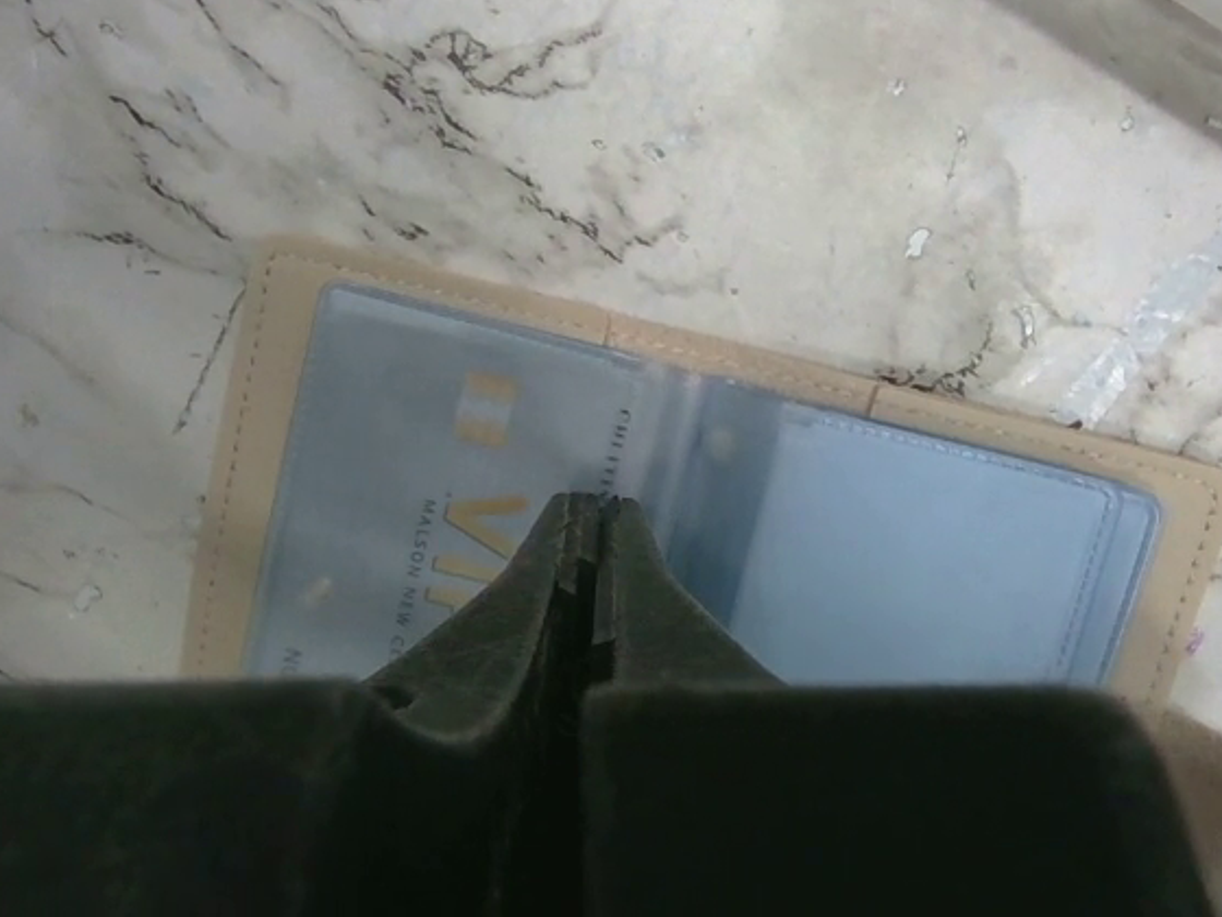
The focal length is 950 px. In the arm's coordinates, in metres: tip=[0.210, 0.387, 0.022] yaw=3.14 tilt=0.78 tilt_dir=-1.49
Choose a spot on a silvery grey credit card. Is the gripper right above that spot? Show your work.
Silvery grey credit card: at (904, 557)
Spot straight below the gripper: (608, 508)
Offset right in the picture: about 0.048 m
Offset up in the picture: about -0.007 m
Picture right, in the arm's axes = (cos(yaw), sin(yaw)) = (cos(3.14), sin(3.14)) = (-1.000, 0.002)
Picture up, in the arm's axes = (-sin(yaw), cos(yaw)) = (-0.002, -1.000)
Move = offset right * picture right + offset up * picture up = 0.048 * (-1.000, 0.002) + (-0.007) * (-0.002, -1.000) = (-0.048, 0.007) m
New position = tip + move = (0.210, 0.387) + (-0.048, 0.007) = (0.162, 0.394) m
Distance to move = sqrt((-0.048)^2 + 0.007^2) = 0.049 m
Lined up (within 0.02 m)? 0.049 >= 0.02, so no
